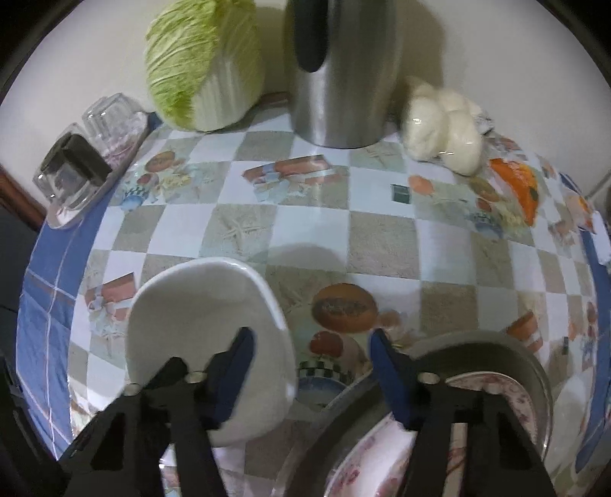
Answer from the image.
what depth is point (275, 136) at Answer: Around 25.7 centimetres.
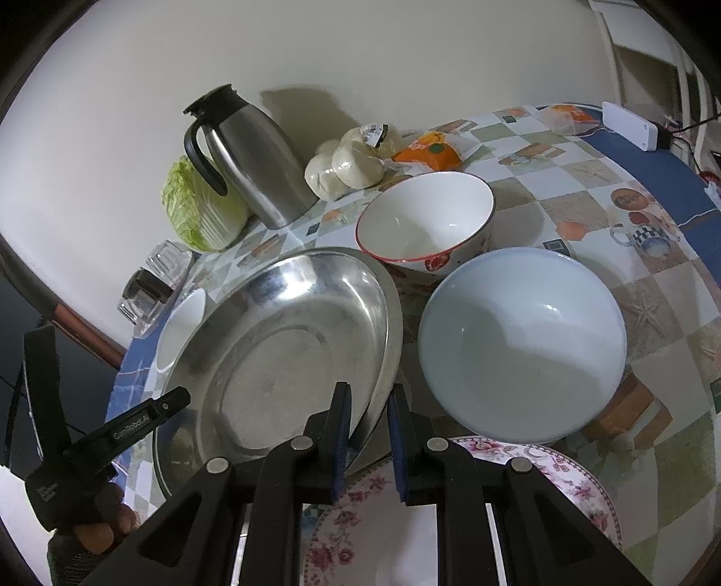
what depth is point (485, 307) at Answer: Around 16.6 centimetres.
